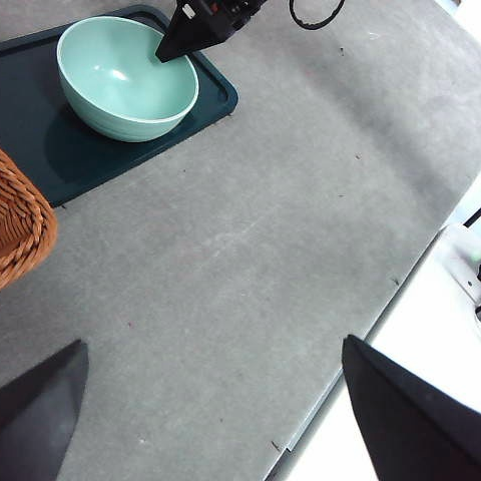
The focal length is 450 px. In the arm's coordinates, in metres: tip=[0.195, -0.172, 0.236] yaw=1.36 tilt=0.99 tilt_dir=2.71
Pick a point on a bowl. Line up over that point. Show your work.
Bowl: at (132, 97)
Going straight down, the gripper lands at: (115, 468)
Offset right in the picture ≈ -0.025 m (as if seen from straight overhead; perspective puts the point's pixel right of the landing spot)
Offset up in the picture ≈ 0.322 m
Picture right, in the arm's axes = (cos(yaw), sin(yaw)) = (cos(1.36), sin(1.36)) = (0.209, 0.978)
Picture up, in the arm's axes = (-sin(yaw), cos(yaw)) = (-0.978, 0.209)
Move = offset right · picture right + offset up · picture up = -0.025 · (0.209, 0.978) + 0.322 · (-0.978, 0.209) = (-0.320, 0.043) m
Goal = tip + move = (0.195, -0.172) + (-0.320, 0.043) = (-0.125, -0.129) m
Length of the move = √((-0.320)² + 0.043²) = 0.323 m
Lined up already (within 0.02 m)? 0.323 ≥ 0.02, so no
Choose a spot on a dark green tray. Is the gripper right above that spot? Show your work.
Dark green tray: at (5, 82)
Going straight down, the gripper lands at: (115, 468)
Offset right in the picture ≈ -0.134 m
Offset up in the picture ≈ 0.298 m
Picture right, in the arm's axes = (cos(yaw), sin(yaw)) = (cos(1.36), sin(1.36)) = (0.209, 0.978)
Picture up, in the arm's axes = (-sin(yaw), cos(yaw)) = (-0.978, 0.209)
Move = offset right · picture right + offset up · picture up = -0.134 · (0.209, 0.978) + 0.298 · (-0.978, 0.209) = (-0.319, -0.069) m
Goal = tip + move = (0.195, -0.172) + (-0.319, -0.069) = (-0.124, -0.241) m
Length of the move = √((-0.319)² + (-0.069)²) = 0.326 m
Lined up (within 0.02 m)? 0.326 ≥ 0.02, so no
